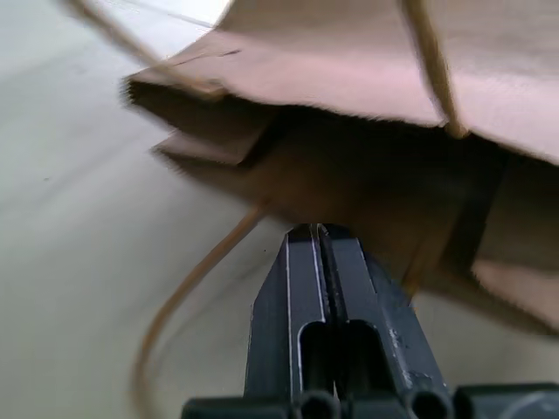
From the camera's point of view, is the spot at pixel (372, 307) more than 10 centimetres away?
No

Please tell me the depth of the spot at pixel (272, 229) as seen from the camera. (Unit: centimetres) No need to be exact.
14 centimetres

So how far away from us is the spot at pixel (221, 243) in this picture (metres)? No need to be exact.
0.14 metres

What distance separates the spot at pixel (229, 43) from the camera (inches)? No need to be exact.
6 inches

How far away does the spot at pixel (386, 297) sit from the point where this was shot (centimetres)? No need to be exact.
7 centimetres

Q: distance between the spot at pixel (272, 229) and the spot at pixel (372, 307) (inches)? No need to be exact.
3 inches

